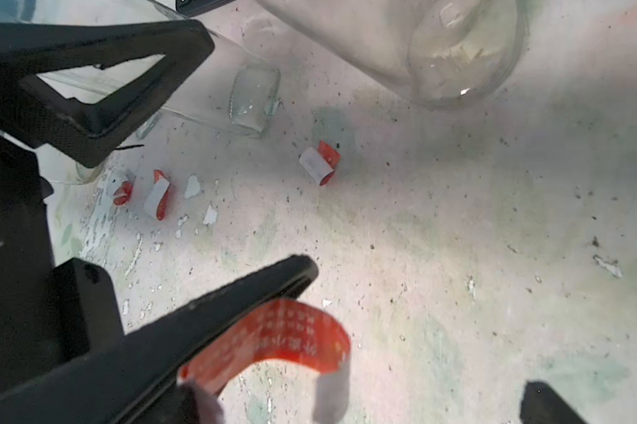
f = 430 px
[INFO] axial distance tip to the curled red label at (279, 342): 0.7 inches
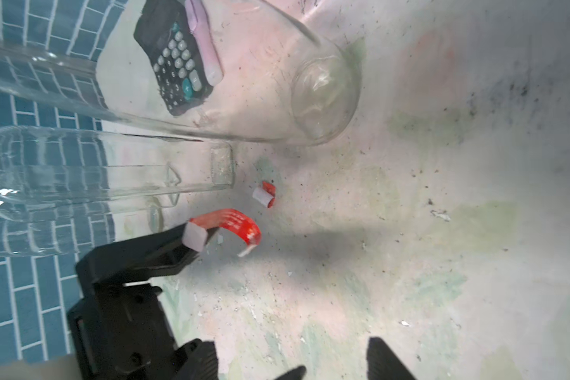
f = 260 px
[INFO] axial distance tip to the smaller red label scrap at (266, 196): 7.3 inches
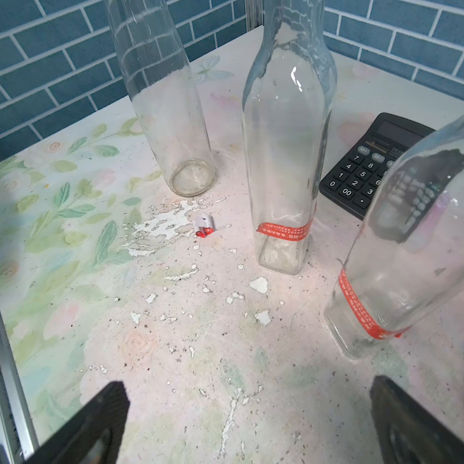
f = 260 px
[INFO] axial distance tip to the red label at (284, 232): 6.2 inches
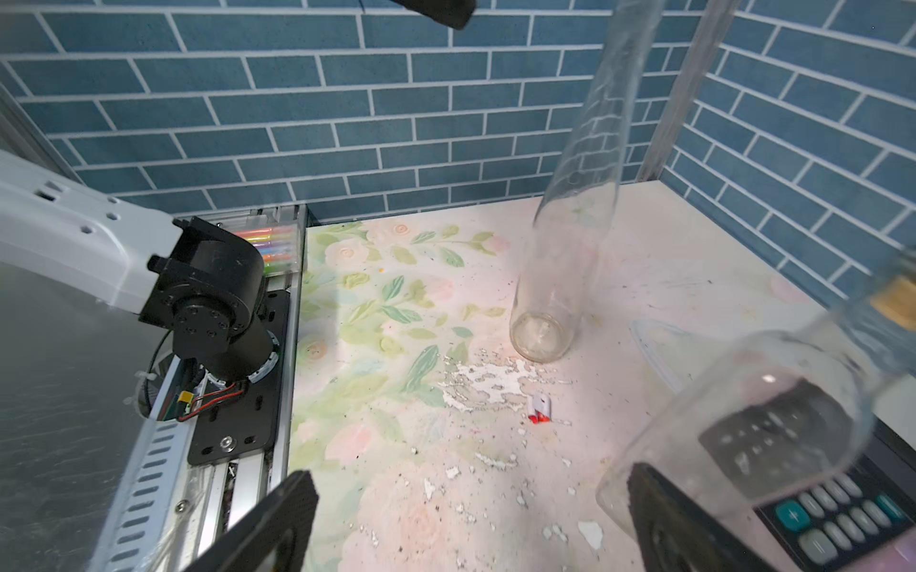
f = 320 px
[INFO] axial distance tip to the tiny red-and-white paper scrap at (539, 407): 7.4 inches
